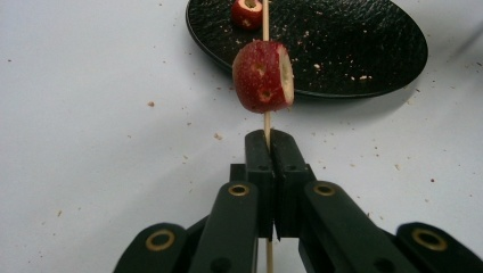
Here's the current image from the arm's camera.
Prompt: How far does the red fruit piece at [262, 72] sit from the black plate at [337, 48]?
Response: about 0.152 meters

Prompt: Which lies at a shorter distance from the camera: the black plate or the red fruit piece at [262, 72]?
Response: the red fruit piece

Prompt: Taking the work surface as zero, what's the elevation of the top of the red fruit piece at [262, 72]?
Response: about 0.074 meters

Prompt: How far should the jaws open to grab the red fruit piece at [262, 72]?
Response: about 0.024 meters

